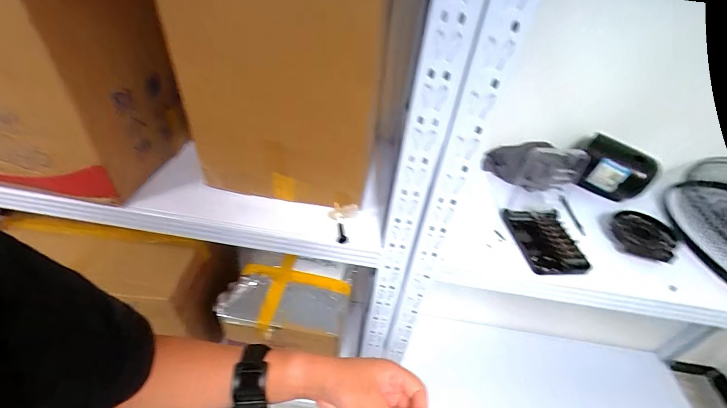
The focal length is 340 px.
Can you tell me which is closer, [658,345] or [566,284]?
[566,284]

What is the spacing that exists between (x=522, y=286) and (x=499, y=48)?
0.43 metres

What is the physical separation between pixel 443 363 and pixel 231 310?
2.574 ft

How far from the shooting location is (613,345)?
135.3 centimetres

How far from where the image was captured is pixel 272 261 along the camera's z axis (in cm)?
113.8

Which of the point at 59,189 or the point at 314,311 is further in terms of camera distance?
the point at 314,311

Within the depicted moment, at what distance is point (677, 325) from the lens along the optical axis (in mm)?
1239

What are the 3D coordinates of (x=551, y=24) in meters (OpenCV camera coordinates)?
(0.244, -0.232, 0.435)

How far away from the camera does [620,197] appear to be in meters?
0.80

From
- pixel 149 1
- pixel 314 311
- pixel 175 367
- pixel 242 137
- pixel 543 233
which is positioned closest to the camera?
pixel 175 367

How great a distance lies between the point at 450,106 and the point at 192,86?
1.308ft

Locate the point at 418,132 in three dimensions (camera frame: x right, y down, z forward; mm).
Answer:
(75, -97, 457)

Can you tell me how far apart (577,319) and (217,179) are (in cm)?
138.7

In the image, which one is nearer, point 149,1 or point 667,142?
point 149,1

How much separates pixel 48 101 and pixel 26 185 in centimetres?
19.7

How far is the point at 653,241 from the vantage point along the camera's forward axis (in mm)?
671

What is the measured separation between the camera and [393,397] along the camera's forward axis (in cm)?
37.3

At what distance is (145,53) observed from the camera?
535 millimetres

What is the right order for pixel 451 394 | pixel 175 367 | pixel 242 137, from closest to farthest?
pixel 175 367 → pixel 242 137 → pixel 451 394

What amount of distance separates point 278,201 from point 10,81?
0.42 m

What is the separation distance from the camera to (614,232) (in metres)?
0.71

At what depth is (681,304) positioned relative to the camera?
1.968 feet

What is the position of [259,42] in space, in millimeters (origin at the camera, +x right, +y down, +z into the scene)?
(-106, -164, 342)
